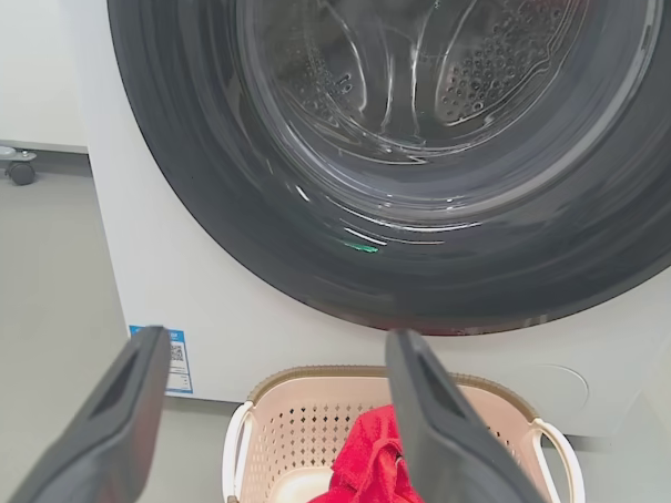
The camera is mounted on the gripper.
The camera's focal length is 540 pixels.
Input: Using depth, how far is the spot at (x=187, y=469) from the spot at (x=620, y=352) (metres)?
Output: 0.473 m
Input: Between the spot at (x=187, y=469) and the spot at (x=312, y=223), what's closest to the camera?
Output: the spot at (x=312, y=223)
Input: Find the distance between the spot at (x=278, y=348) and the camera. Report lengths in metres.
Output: 0.583 m
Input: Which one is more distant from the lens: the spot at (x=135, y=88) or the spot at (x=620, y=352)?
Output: the spot at (x=620, y=352)
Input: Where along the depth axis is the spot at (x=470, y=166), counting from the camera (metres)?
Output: 0.497 m
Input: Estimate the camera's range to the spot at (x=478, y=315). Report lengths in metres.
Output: 0.462 m
